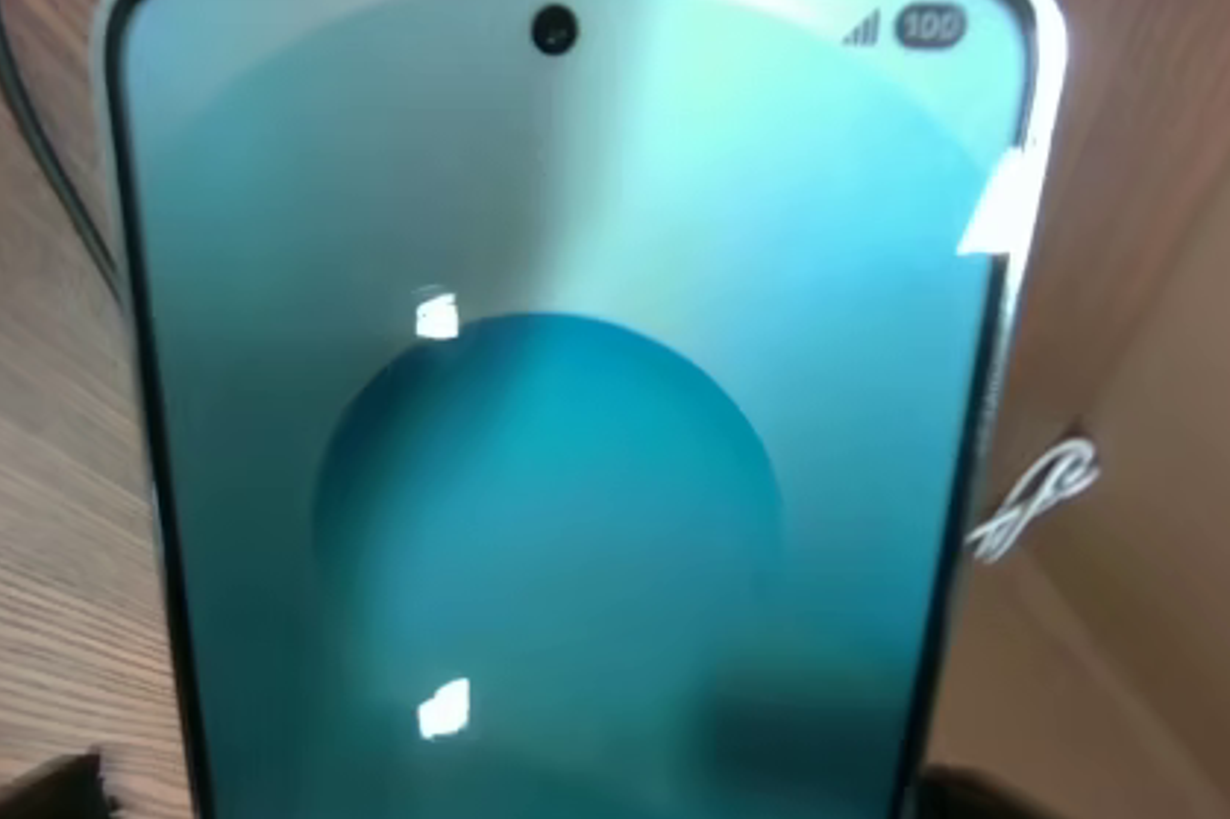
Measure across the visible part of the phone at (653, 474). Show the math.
True size ~ 6.9 cm
Endpoints: (154, 474), (973, 474)
Apparent size = 973 - 154 = 819 px
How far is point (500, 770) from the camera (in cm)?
9.0
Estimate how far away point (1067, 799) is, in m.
0.84
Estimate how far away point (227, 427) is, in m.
0.08
